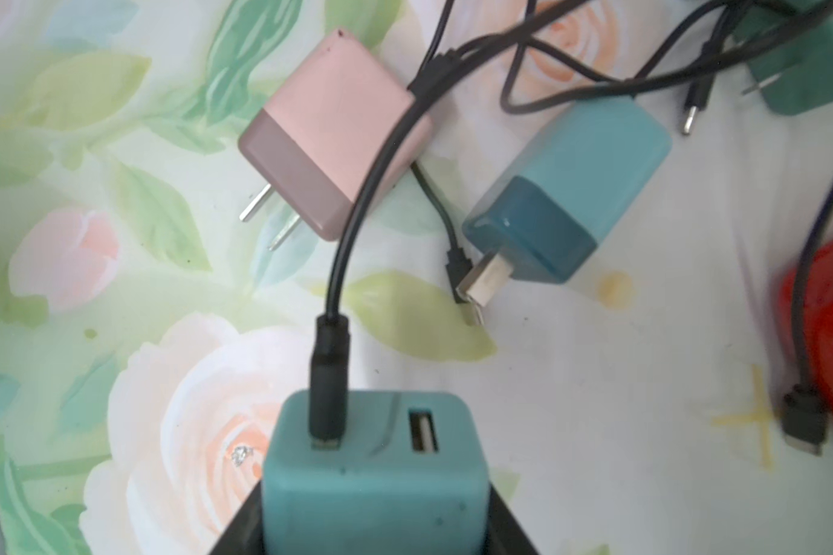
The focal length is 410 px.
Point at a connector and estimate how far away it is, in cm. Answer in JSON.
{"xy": [805, 427], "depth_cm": 12.6}
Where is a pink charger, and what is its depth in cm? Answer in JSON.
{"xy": [335, 139], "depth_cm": 10.9}
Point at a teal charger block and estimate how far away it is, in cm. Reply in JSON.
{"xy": [370, 508], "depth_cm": 6.9}
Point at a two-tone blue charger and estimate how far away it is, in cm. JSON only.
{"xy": [564, 191], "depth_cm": 9.6}
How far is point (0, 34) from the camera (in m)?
0.146
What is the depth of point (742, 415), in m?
0.136
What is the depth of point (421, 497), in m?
0.069
